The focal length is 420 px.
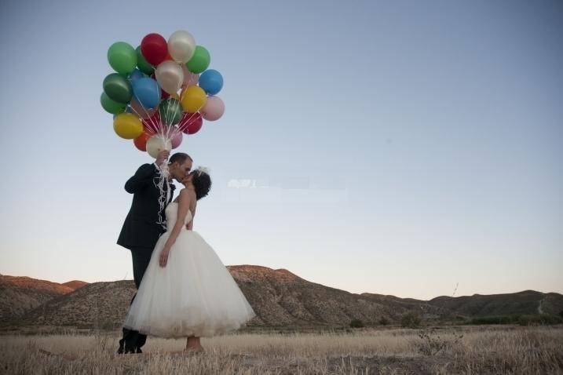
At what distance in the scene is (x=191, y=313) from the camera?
5.12 meters

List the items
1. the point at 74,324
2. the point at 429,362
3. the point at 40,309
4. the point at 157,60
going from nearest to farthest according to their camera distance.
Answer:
the point at 429,362 → the point at 157,60 → the point at 74,324 → the point at 40,309

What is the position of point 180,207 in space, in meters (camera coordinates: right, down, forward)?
(-1.38, 0.27, 5.78)

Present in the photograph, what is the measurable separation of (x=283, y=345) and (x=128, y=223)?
17.2ft

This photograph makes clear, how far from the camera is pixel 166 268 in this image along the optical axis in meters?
5.53

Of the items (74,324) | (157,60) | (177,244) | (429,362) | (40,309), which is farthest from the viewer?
(40,309)

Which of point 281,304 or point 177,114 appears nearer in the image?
point 177,114

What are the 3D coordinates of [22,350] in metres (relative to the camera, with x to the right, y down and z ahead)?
(-3.28, 2.06, 5.33)

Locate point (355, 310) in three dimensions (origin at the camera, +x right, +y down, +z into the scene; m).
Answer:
(9.23, 15.36, 52.59)

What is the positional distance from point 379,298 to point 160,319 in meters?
64.6

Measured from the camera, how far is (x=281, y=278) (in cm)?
5862

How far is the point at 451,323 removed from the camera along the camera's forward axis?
1357 inches

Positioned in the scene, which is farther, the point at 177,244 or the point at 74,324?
the point at 74,324

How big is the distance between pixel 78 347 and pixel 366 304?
52729mm

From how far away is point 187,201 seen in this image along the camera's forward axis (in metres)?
5.84

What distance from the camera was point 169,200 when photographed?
6.39 m

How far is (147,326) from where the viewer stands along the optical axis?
506cm

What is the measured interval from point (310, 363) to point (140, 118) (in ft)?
15.3

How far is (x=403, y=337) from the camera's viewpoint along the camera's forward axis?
41.3 feet

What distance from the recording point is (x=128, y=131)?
6.61m

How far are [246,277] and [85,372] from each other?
5271cm

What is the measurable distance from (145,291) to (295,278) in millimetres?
56188

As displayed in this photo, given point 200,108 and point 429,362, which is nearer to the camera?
point 429,362
